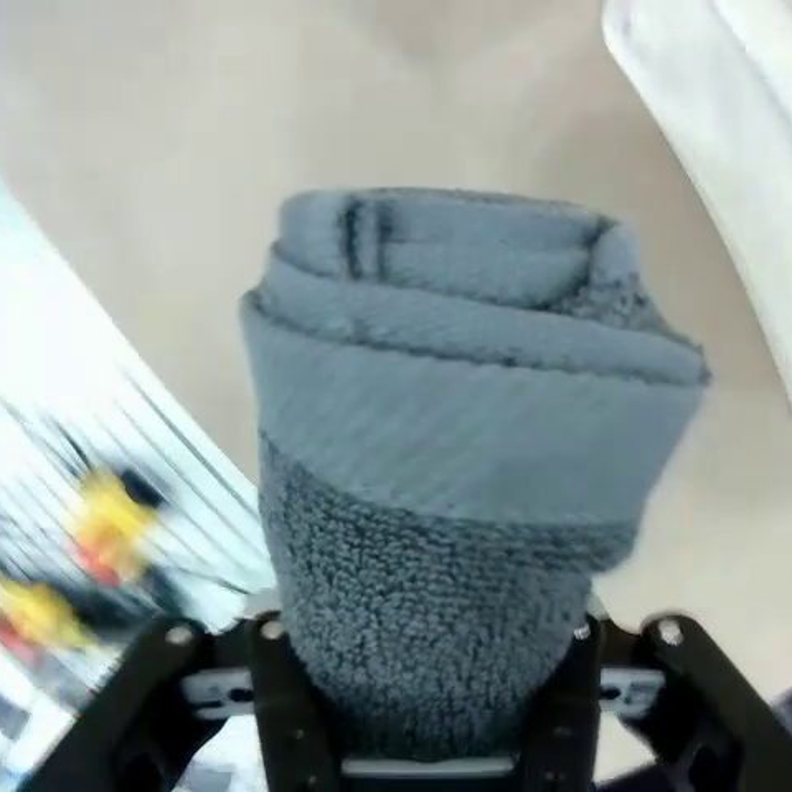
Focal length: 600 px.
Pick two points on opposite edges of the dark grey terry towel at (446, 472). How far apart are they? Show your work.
Physical size ≈ 5.9 cm
Opposite edges: (262, 478), (661, 466)
Size in pixels = √((661 − 262)² + (478 − 466)²) = 399 px
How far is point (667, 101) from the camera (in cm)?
25.4
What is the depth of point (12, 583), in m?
0.558
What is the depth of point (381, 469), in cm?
7.7
